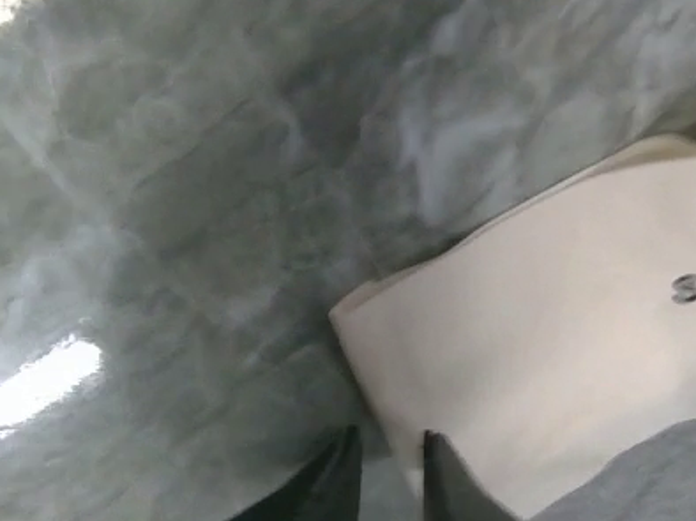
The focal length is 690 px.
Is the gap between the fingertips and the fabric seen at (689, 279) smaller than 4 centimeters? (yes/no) No
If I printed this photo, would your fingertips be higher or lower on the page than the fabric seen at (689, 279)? Lower
